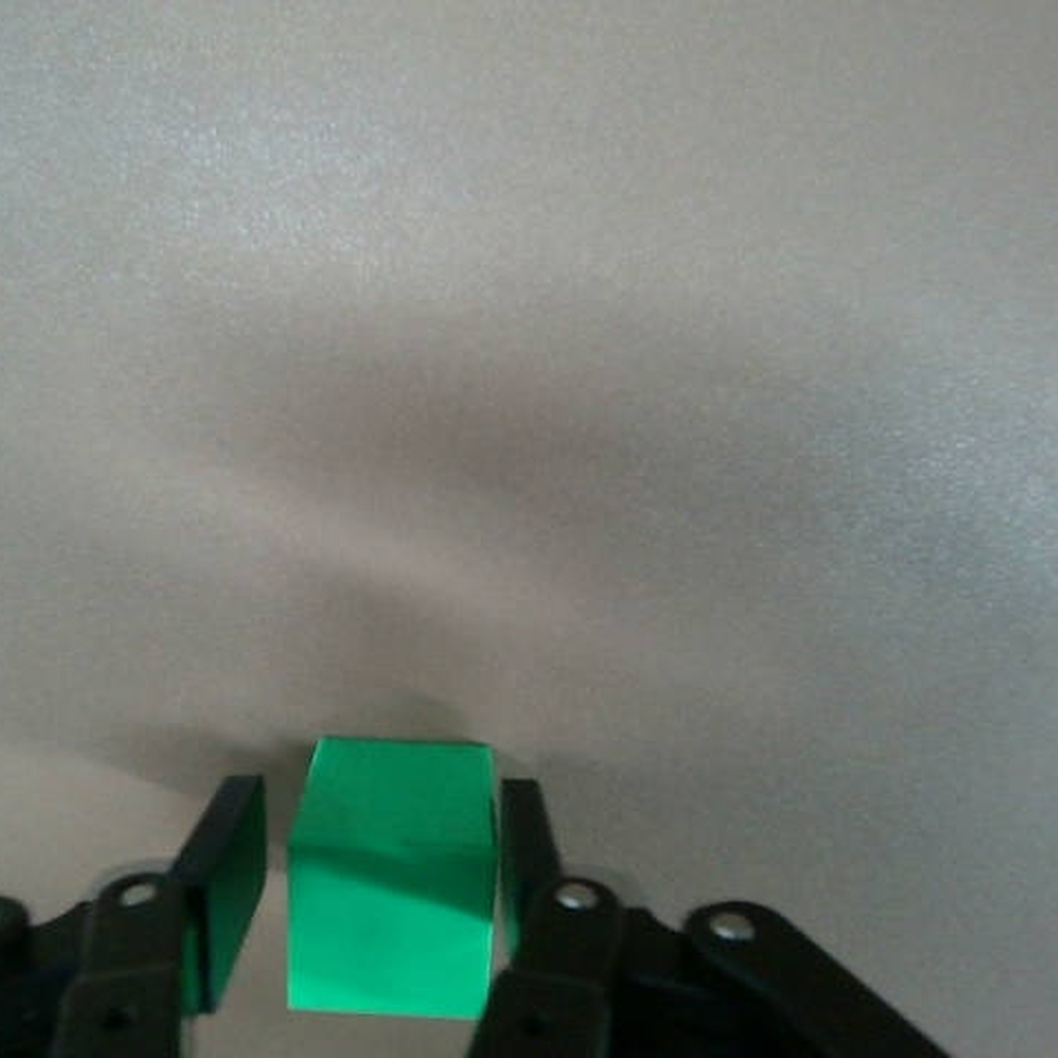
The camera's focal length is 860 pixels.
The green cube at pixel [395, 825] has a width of 3.3 centimetres.
